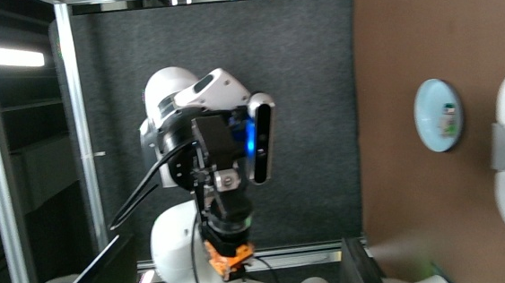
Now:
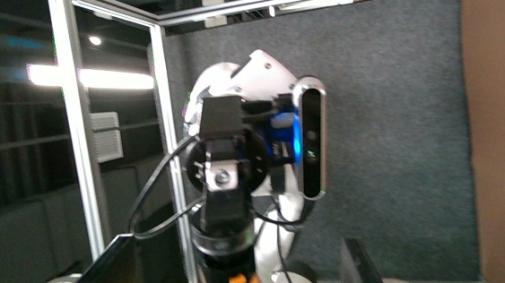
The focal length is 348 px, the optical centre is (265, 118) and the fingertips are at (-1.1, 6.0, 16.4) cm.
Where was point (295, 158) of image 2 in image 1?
[247, 153]
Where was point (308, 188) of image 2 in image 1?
[258, 176]
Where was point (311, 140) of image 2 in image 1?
[262, 141]
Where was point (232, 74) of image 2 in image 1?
[195, 88]
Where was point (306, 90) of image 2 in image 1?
[260, 105]
